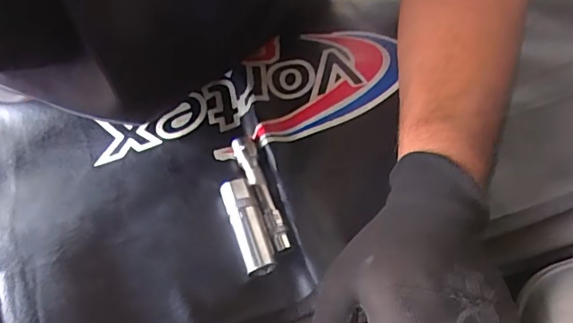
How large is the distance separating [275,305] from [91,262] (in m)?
0.125

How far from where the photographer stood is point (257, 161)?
37.0cm

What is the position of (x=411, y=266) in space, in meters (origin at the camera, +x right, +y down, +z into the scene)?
(0.068, 0.056, 0.268)

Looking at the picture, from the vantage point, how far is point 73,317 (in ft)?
1.031

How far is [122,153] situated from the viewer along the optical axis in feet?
1.259

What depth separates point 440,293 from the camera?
0.853 feet

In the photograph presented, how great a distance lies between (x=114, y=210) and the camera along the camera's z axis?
34.9 cm

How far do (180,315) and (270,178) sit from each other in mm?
112

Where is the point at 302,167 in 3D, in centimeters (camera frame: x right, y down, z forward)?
(1.2, 0.4, 37.0)

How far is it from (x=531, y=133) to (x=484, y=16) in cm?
10.4

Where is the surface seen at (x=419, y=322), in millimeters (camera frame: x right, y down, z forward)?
(66, 81, 249)

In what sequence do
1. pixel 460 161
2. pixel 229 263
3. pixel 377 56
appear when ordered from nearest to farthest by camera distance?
pixel 460 161 < pixel 229 263 < pixel 377 56

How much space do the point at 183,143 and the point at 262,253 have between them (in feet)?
0.379

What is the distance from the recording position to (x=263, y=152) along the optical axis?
37.4 cm

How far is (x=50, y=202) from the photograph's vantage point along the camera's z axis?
1.161 feet

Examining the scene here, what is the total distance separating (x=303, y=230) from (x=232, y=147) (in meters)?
0.086

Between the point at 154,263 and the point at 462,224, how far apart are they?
20.1cm

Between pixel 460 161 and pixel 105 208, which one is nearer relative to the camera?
pixel 460 161

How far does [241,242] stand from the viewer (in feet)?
1.098

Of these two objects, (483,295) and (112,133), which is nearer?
(483,295)

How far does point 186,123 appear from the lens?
0.396 meters

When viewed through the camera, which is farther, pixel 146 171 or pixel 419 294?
pixel 146 171

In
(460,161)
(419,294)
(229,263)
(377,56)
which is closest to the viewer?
(419,294)
